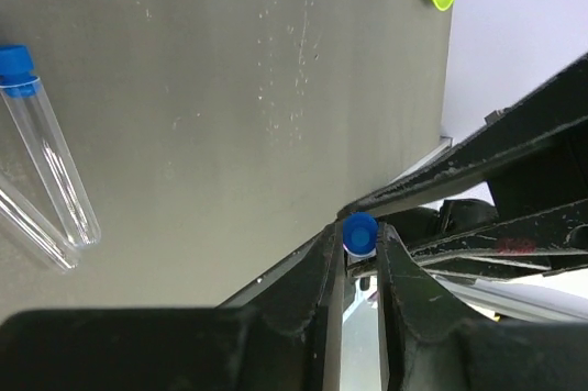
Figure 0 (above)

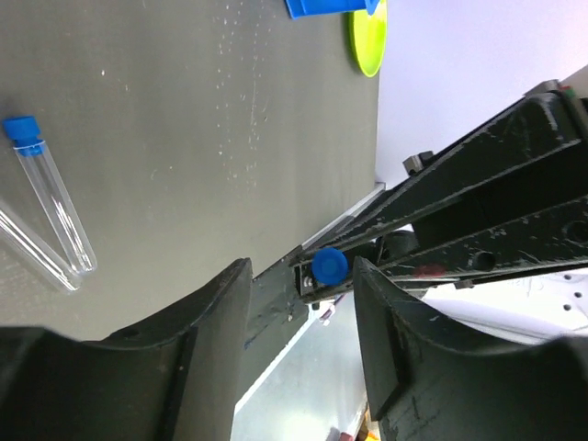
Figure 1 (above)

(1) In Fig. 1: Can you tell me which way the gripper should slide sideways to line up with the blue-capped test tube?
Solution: left
